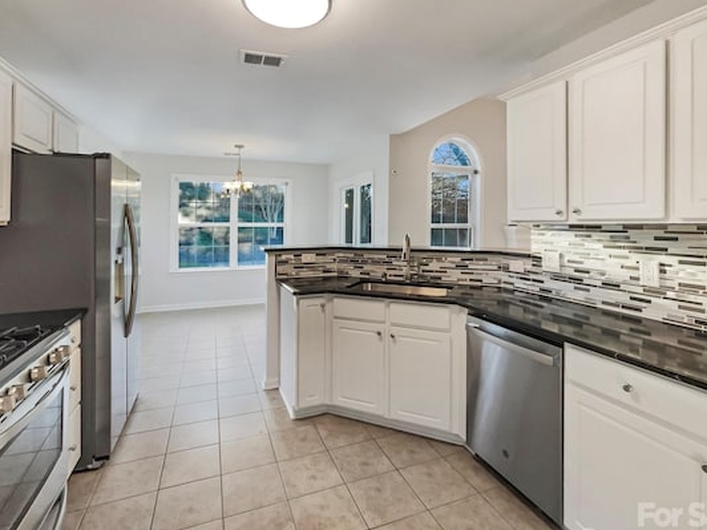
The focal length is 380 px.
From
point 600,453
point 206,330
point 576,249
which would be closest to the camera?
point 600,453

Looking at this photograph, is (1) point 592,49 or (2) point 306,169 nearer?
(1) point 592,49

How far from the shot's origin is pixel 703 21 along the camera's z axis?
146cm

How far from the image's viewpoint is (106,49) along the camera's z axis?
242 cm

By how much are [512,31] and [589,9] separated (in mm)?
380

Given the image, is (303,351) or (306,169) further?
(306,169)

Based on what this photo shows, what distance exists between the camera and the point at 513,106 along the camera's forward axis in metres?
2.28

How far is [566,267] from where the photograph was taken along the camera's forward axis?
2.32 meters

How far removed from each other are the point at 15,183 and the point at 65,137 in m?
1.11

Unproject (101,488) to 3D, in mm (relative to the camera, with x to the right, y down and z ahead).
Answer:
(-1319, 1169, 1974)

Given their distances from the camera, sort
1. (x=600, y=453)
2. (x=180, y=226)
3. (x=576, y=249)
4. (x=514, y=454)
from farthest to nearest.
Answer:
(x=180, y=226) → (x=576, y=249) → (x=514, y=454) → (x=600, y=453)

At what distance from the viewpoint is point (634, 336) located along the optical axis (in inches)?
63.8

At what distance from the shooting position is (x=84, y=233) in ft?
6.68

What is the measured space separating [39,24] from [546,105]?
2886 mm

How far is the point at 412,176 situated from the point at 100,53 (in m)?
3.43

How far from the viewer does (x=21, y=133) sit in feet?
6.85

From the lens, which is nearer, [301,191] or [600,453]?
[600,453]

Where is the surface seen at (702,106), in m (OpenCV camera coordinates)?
(1.35, -0.61, 1.48)

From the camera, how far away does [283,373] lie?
9.93ft

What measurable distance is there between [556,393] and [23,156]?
9.42 feet

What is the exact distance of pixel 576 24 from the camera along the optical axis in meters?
2.13

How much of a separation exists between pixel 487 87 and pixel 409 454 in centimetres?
277

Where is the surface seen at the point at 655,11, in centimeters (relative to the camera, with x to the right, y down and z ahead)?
(155, -130, 194)
